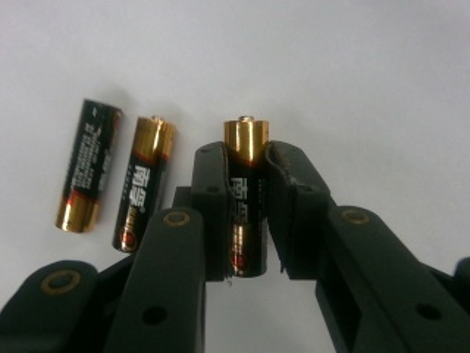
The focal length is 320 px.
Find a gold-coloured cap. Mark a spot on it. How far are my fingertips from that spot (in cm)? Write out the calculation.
Where the fingertips would meet: at (247, 194), depth ≈ 11.2 cm
Gold-coloured cap: at (246, 134), depth ≈ 8.8 cm
Ahead = object depth − fingertip depth = 8.8 − 11.2 = -2.4 cm
Right of the fingertips ≈ -0.2 cm
Down from the fingertips ≈ -1.8 cm
Total distance = √(ahead² + right² + down²) = √((-2.4)² + (-0.2)² + (-1.8)²) = 3.0 cm
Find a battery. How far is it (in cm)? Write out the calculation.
Pixel: (99, 122)
Opposite edges: (72, 231), (103, 105)
Span in the image = √((103 − 72)² + (231 − 105)²) = 130 px
Actual span ≈ 4.8 cm
Distance from the camera = focal length × actual span ÷ span in the image = 320 × 4.8 ÷ 130 = 11.8 cm
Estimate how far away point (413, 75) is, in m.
0.113
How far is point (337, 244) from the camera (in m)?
0.067
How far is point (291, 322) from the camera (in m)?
0.124
